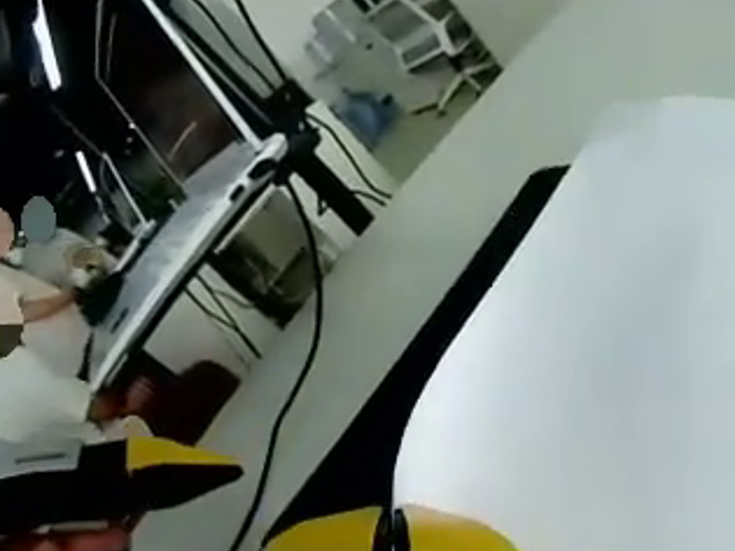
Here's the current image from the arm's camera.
Question: depth of the point at (274,8) relative to the point at (348,19), how much more
Answer: 0.605m

Question: Answer this for the image: the point at (253,531) closer to the camera than the point at (68,468)?
Answer: no

Question: Would the point at (726,40) be farther from the viewpoint than the point at (500,47)?
Answer: no

Question: What distance is the point at (122,363) from the camera at?
Answer: 0.344m

Question: Using depth, how far is the point at (274,8) from the point at (348,19)?
Answer: 1.048m

Question: How much distance lies between the point at (253,531) and the point at (500,47), point to point?
Answer: 2.792m

